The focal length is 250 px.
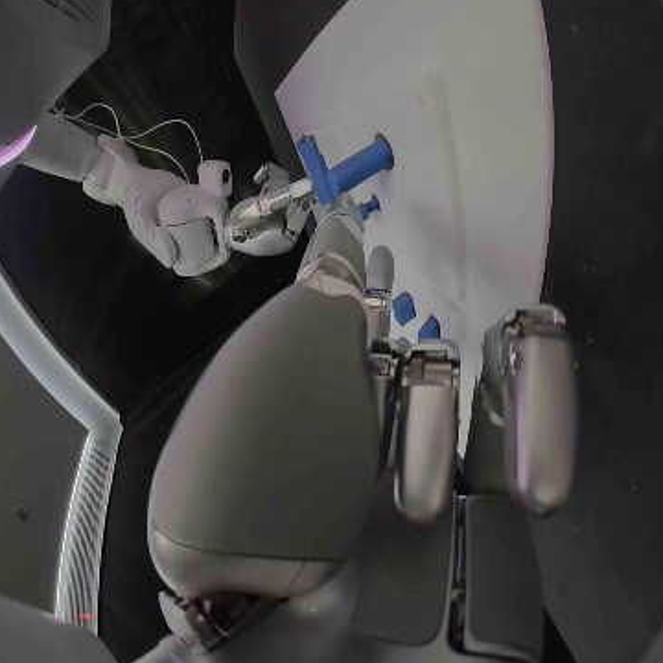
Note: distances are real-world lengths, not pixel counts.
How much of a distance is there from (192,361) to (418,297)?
1.385 meters

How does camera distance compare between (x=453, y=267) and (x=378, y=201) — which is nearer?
(x=453, y=267)

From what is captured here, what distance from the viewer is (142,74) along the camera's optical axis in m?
0.545

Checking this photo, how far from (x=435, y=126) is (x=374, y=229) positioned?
125 mm

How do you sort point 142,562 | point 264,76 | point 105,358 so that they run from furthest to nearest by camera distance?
point 105,358 → point 142,562 → point 264,76

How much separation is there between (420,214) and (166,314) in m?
1.305

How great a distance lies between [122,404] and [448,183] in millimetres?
1886

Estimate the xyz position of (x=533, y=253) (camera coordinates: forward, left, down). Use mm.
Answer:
(89, -91, -27)

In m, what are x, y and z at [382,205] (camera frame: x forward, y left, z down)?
(0.184, -0.040, -0.079)

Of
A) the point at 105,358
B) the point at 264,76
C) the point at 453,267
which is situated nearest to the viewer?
the point at 453,267

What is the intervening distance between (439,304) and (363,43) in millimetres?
153

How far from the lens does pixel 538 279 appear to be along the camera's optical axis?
0.093m

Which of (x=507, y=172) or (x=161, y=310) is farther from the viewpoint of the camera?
(x=161, y=310)

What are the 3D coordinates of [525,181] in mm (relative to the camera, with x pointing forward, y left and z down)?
(76, -79, -47)

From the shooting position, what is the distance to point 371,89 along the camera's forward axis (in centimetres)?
12.3

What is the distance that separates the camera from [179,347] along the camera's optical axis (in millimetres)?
1237

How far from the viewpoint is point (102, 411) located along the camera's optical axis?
3.714 feet

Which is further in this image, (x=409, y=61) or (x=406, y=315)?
(x=406, y=315)

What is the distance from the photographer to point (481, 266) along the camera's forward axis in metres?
0.126

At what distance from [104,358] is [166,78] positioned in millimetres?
1193

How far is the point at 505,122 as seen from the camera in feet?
0.232

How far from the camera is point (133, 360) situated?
114.3cm

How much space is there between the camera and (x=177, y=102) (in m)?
0.674
